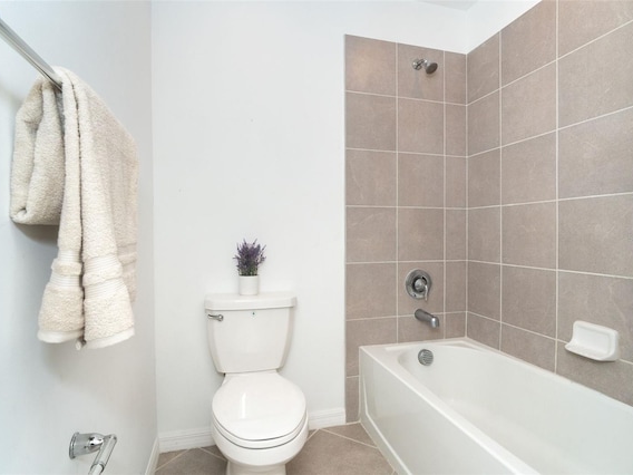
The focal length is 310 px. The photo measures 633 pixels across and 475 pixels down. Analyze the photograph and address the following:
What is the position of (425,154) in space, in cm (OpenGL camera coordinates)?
(62, 48, -179)

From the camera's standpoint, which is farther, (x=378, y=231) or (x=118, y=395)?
(x=378, y=231)

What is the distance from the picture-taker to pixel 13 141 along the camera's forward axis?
1.78 ft

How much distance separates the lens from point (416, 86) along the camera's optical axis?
177cm

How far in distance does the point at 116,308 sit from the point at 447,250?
1.72m

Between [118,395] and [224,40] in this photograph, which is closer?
[118,395]

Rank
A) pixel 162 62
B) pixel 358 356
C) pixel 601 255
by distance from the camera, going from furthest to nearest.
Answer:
pixel 358 356 → pixel 162 62 → pixel 601 255

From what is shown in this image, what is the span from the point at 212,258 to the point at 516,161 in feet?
5.19

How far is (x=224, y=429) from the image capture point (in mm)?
1039

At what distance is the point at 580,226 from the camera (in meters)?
1.27

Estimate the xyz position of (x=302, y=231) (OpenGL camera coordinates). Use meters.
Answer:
(-0.07, 0.03, -1.64)

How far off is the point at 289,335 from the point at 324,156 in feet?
3.09

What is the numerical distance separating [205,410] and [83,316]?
4.20 feet

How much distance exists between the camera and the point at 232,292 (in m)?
1.56

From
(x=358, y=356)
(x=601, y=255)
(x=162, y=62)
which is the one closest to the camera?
(x=601, y=255)

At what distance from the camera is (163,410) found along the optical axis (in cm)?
152

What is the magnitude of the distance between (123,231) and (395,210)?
136 cm

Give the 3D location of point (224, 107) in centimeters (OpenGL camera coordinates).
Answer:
(-46, 65, -154)

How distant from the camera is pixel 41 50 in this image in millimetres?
629

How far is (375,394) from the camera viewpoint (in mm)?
1585

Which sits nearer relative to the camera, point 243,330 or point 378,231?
point 243,330

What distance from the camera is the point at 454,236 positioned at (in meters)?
1.84

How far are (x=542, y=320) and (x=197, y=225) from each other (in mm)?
1672
